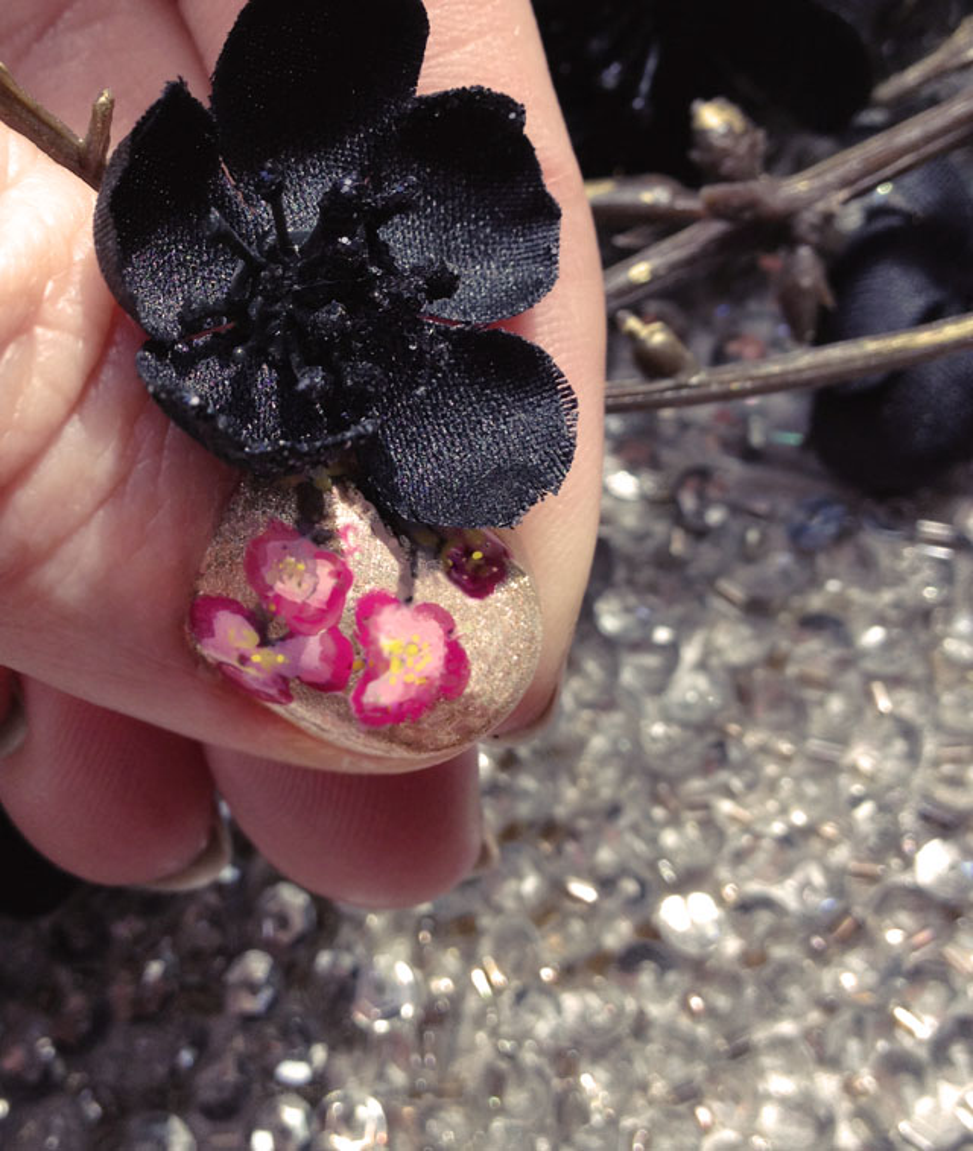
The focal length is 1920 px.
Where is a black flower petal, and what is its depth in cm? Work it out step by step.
Location: (167, 218)
Opposite edges: (164, 336), (171, 84)
Span in the image = sqrt((171 - 164)^2 + (336 - 84)^2) = 252 px
Actual span: about 1.1 cm
Distance = focal length * actual span / span in the image = 1920 * 1.1 / 252 = 8.4 cm
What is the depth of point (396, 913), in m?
0.122
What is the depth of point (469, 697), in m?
0.092
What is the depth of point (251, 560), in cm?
9.0
